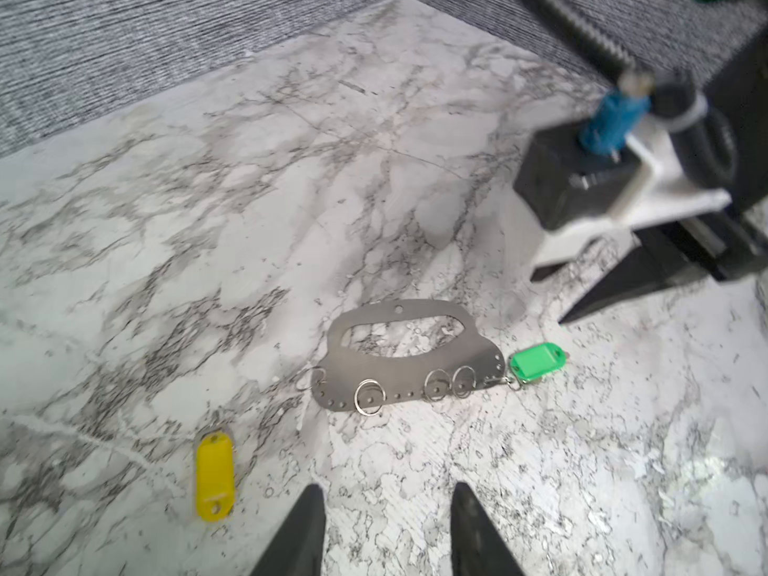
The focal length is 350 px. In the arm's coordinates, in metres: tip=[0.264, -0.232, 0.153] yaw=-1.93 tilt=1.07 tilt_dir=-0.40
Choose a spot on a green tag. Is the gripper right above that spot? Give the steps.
Green tag: at (539, 360)
Where the gripper would land: (362, 537)
Error right in the image ≈ 0.138 m
Error up in the image ≈ 0.111 m
Image right, in the arm's axes = (cos(yaw), sin(yaw)) = (cos(-1.93), sin(-1.93)) = (-0.352, -0.936)
Image up, in the arm's axes = (-sin(yaw), cos(yaw)) = (0.936, -0.352)
Move = error right · image right + error up · image up = 0.138 · (-0.352, -0.936) + 0.111 · (0.936, -0.352) = (0.055, -0.168) m
Goal = tip + move = (0.264, -0.232) + (0.055, -0.168) = (0.319, -0.400) m
Length of the move = √(0.055² + (-0.168)²) = 0.177 m
Lined up (within 0.02 m)? 0.177 ≥ 0.02, so no
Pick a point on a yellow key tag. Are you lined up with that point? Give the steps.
Yellow key tag: at (213, 456)
Where the gripper would land: (362, 537)
Error right in the image ≈ -0.096 m
Error up in the image ≈ 0.041 m
Image right, in the arm's axes = (cos(yaw), sin(yaw)) = (cos(-1.93), sin(-1.93)) = (-0.352, -0.936)
Image up, in the arm's axes = (-sin(yaw), cos(yaw)) = (0.936, -0.352)
Move = error right · image right + error up · image up = -0.096 · (-0.352, -0.936) + 0.041 · (0.936, -0.352) = (0.072, 0.075) m
Goal = tip + move = (0.264, -0.232) + (0.072, 0.075) = (0.336, -0.157) m
Length of the move = √(0.072² + 0.075²) = 0.104 m
Lined up (within 0.02 m)? 0.104 ≥ 0.02, so no
